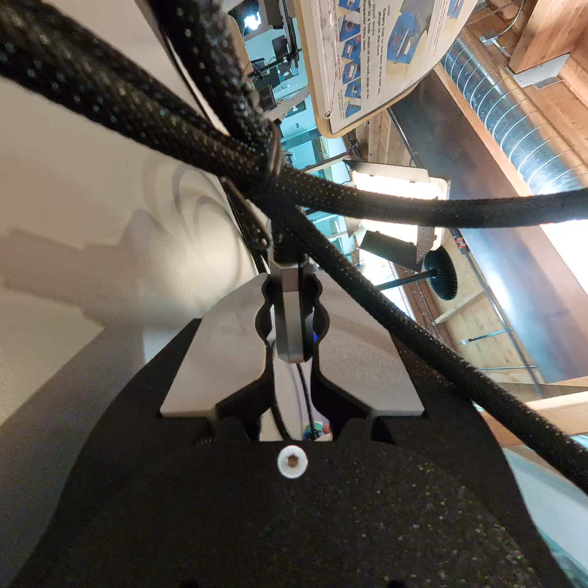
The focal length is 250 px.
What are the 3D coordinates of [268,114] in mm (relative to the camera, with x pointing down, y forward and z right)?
(-310, 428, -44)

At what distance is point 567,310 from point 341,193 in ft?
8.566

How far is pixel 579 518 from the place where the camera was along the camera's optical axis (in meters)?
2.385

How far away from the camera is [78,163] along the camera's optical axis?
107 mm

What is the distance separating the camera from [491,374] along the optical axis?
13.296ft

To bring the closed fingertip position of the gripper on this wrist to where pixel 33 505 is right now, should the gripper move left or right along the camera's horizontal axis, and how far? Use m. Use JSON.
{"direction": "left", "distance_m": 0.068}

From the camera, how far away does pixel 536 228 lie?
6.537 feet

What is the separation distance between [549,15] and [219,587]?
10.105 feet

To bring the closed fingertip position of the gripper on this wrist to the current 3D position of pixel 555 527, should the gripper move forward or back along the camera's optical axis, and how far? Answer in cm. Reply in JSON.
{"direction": "forward", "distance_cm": 220.2}

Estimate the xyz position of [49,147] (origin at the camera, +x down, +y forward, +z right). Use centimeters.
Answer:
(-5.7, 9.6, -9.5)

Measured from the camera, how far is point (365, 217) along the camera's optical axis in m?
0.067

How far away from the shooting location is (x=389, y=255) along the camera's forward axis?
80.3 cm

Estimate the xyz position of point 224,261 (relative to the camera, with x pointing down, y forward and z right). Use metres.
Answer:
(-0.030, 0.227, -0.064)

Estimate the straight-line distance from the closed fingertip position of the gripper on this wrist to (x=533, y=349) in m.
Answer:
2.421

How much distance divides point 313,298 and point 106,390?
9.1 cm

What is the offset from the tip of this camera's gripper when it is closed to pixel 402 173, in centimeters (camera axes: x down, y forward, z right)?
(-27.7, 44.5, 26.0)

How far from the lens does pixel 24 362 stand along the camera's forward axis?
2.80 inches

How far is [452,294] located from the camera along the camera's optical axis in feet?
5.090

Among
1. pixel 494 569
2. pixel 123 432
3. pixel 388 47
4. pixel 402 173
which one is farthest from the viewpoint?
pixel 402 173

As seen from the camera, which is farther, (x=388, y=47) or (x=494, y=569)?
(x=388, y=47)

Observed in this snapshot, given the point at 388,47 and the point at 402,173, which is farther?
the point at 402,173

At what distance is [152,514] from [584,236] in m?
2.195

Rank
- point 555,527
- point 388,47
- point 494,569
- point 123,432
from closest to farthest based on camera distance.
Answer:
point 494,569 < point 123,432 < point 388,47 < point 555,527

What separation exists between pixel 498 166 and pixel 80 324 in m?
3.147

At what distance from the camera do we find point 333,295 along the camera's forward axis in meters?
0.106

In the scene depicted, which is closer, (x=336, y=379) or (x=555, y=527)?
(x=336, y=379)

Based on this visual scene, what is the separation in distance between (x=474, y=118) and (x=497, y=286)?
1.621m
